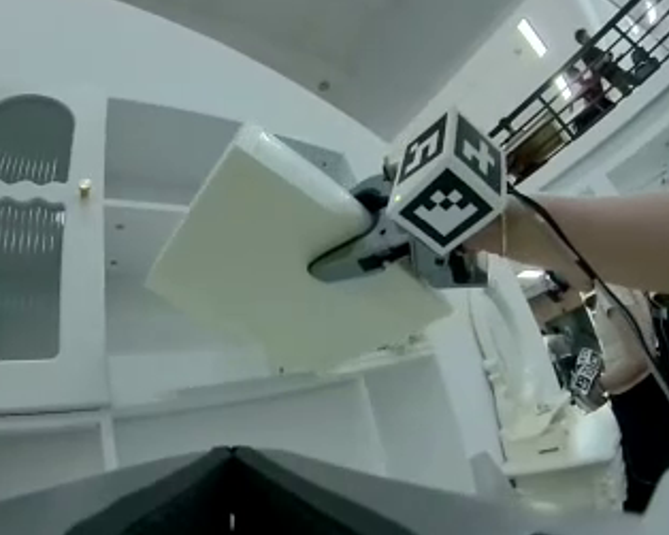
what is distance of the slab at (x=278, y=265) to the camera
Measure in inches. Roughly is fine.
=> 14 in
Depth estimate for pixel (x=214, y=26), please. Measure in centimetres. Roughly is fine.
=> 355 cm
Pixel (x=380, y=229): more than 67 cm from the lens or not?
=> No
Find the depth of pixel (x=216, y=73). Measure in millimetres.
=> 1266 mm
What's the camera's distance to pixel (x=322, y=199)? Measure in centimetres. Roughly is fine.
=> 30 cm
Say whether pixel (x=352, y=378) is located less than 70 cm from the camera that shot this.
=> No
